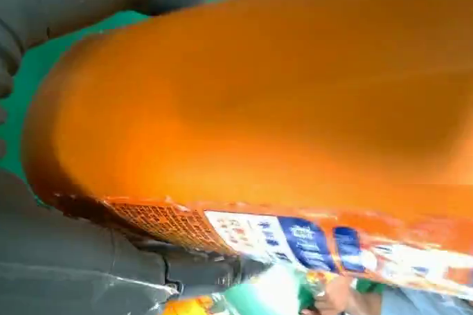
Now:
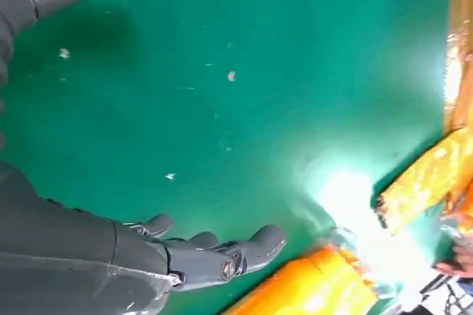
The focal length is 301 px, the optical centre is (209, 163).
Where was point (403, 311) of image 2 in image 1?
out of view
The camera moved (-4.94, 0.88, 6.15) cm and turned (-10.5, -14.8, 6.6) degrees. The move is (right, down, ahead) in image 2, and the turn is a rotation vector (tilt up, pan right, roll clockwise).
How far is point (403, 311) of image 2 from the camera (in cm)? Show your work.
In image 1: out of view, so can't triangulate
Depth: about 74.8 cm
